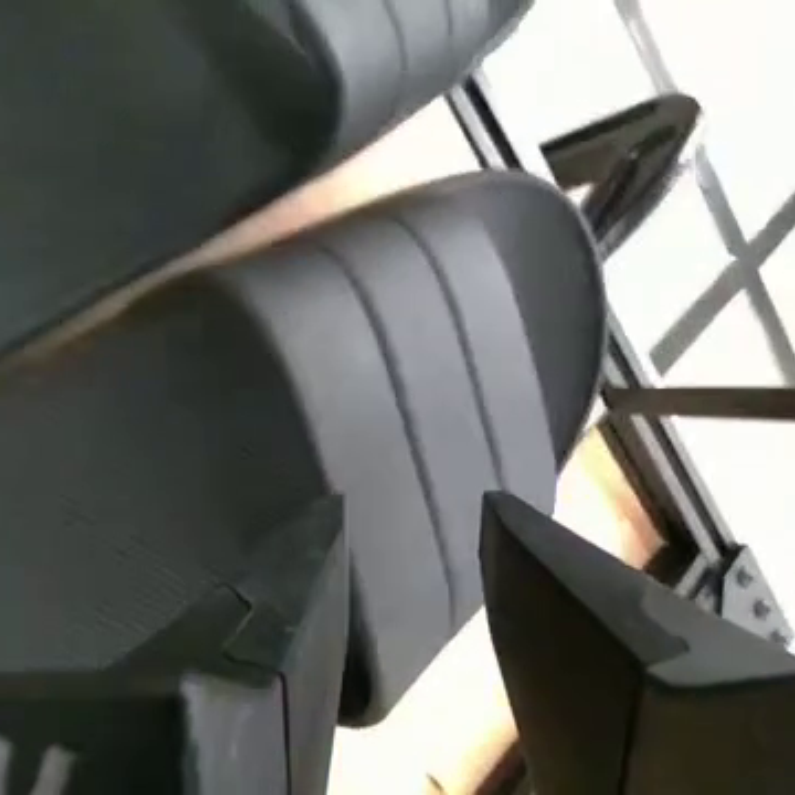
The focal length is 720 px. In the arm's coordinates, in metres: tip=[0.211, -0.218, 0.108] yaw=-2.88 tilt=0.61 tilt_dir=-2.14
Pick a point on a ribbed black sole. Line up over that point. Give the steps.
Ribbed black sole: pixel (387, 420)
Spot straight below the gripper: (207, 472)
Gap right in the picture ≈ 0.025 m
Gap up in the picture ≈ 0.016 m
Picture right, in the arm's axes = (cos(yaw), sin(yaw)) = (cos(-2.88), sin(-2.88)) = (-0.966, -0.259)
Picture up, in the arm's axes = (-sin(yaw), cos(yaw)) = (0.259, -0.966)
Move = gap right * picture right + gap up * picture up = 0.025 * (-0.966, -0.259) + 0.016 * (0.259, -0.966) = (-0.020, -0.022) m
Goal = tip + move = (0.211, -0.218) + (-0.020, -0.022) = (0.191, -0.240) m
Length of the move = sqrt((-0.020)^2 + (-0.022)^2) = 0.030 m
Lined up before the move (within 0.02 m)? 0.030 >= 0.02, so no
